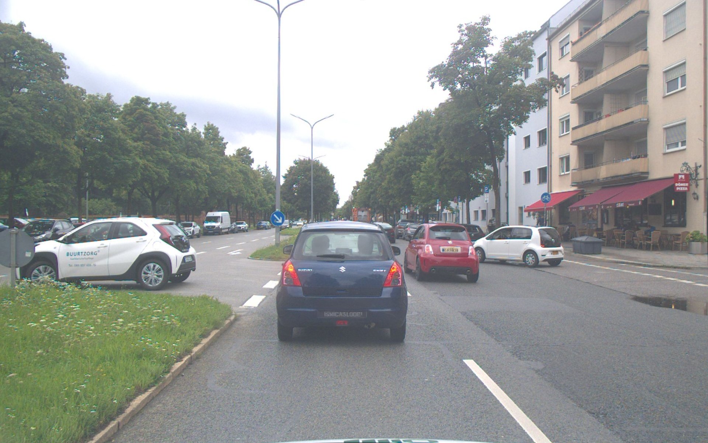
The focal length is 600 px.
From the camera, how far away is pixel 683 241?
28.2m

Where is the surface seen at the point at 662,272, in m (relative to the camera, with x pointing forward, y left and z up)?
(18.58, -9.46, -1.63)

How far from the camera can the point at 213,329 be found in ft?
24.8

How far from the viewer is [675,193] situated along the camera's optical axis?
31.7m

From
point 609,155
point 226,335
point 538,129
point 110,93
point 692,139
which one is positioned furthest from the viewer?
point 538,129

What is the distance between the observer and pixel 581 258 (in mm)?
26029

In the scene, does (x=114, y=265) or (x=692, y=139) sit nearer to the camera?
(x=114, y=265)

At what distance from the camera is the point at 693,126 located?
28.0 meters

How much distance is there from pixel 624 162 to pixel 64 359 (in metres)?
33.5

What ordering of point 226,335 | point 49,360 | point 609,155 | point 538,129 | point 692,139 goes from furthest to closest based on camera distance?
point 538,129
point 609,155
point 692,139
point 226,335
point 49,360

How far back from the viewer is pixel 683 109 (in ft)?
94.4

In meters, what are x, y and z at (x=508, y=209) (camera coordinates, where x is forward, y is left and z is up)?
(57.52, -14.40, 0.80)

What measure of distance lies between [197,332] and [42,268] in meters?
7.41

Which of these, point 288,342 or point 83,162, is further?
point 83,162

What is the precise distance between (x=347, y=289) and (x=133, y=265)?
7302 millimetres

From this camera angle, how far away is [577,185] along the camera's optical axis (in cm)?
4059

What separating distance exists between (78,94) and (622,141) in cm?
3132

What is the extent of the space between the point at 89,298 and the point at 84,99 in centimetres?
2717

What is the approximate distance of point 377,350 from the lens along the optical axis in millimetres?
6925

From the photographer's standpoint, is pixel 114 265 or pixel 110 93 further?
pixel 110 93

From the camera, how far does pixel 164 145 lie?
4876 centimetres

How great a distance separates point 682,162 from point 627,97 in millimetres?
8851

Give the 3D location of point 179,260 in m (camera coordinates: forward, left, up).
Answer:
(12.65, 3.83, -0.85)
